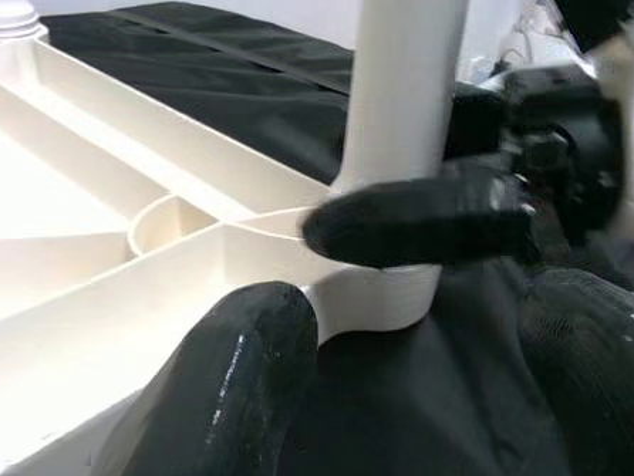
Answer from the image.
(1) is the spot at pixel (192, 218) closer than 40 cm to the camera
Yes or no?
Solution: yes
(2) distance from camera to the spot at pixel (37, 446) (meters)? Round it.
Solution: 0.13
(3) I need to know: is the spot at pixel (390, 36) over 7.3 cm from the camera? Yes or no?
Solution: yes
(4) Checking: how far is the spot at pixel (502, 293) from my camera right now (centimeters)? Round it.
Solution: 24
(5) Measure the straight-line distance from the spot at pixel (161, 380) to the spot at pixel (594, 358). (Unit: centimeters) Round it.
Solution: 5
